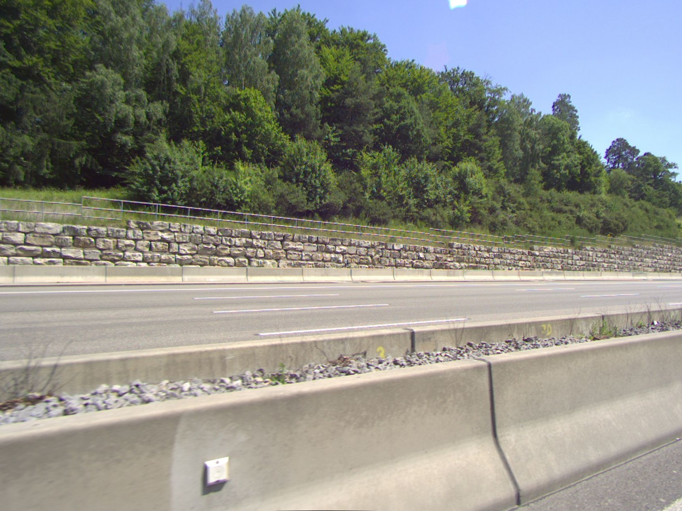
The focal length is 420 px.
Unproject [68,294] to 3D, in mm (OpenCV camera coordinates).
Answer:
(-9006, 1253, 13573)

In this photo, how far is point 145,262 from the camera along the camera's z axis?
2389 centimetres

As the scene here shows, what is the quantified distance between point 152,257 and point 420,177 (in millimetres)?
28672

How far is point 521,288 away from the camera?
22146 millimetres

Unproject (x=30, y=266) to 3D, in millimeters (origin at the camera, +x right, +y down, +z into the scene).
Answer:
(-13669, 455, 18055)

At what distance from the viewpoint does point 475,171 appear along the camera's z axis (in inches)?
1966

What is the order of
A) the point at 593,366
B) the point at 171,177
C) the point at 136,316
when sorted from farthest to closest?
the point at 171,177 > the point at 136,316 > the point at 593,366

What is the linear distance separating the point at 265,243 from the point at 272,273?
4589mm

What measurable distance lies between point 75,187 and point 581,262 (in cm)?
5256

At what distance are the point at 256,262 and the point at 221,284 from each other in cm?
788

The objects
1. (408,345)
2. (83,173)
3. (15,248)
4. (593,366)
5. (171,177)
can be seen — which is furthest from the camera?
(83,173)

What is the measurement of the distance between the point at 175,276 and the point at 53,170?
18.0 metres

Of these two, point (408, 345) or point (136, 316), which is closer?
point (408, 345)

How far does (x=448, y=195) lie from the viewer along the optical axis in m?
47.4

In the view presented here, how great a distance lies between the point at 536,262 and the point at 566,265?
5.99m

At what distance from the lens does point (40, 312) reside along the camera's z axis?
9612 millimetres

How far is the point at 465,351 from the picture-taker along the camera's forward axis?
4.03 m

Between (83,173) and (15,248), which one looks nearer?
(15,248)

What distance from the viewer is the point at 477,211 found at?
4807 cm

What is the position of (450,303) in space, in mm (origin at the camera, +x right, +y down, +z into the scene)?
(3668, 1559, 14146)

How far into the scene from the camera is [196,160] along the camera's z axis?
3066cm

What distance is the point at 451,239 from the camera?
126 feet

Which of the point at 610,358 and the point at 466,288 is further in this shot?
the point at 466,288
